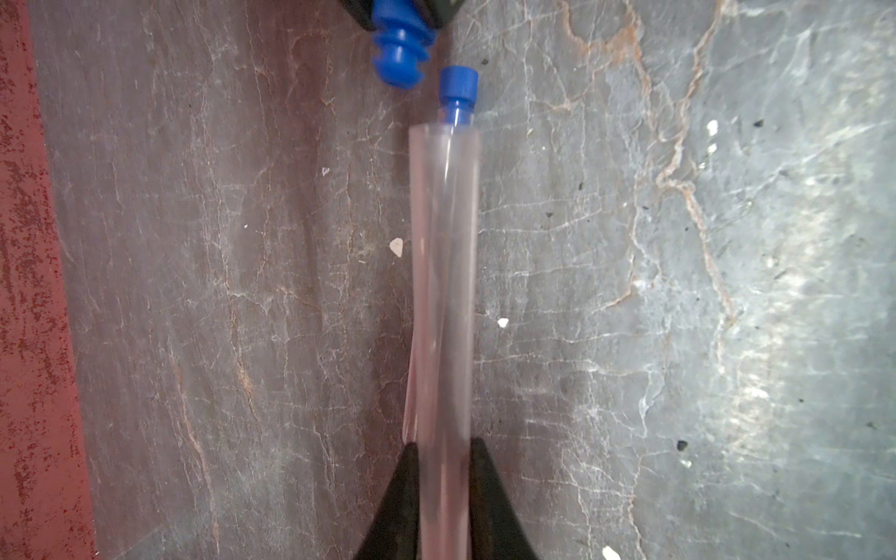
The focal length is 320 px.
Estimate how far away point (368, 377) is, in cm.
18.1
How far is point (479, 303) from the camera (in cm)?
14.5
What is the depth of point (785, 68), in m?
0.092
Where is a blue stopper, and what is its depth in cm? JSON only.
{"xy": [402, 38], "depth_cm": 7.4}
